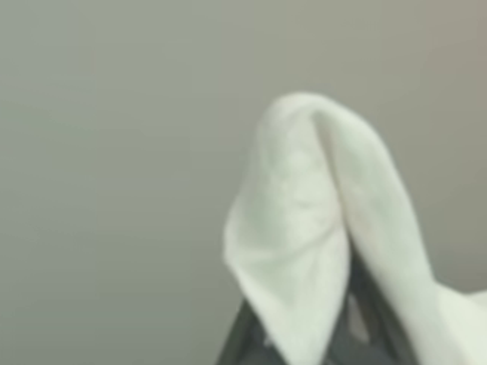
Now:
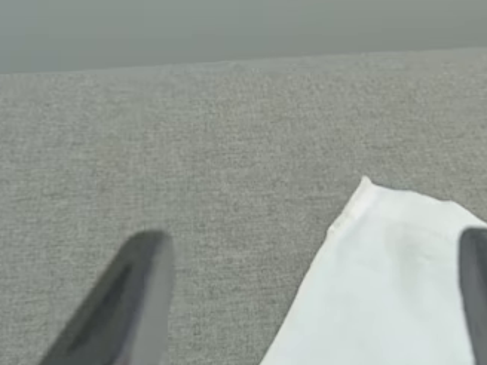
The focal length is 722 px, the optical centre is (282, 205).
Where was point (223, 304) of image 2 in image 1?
out of view
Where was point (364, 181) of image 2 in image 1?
out of view
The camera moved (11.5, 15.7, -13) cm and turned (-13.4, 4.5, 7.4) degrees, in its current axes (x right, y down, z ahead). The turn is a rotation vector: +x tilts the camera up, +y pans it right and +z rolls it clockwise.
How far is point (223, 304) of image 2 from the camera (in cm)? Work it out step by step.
In image 1: out of view, so can't triangulate
Depth ≈ 25.5 cm
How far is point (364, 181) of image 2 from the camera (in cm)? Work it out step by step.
In image 1: out of view, so can't triangulate
Depth ≈ 29.1 cm
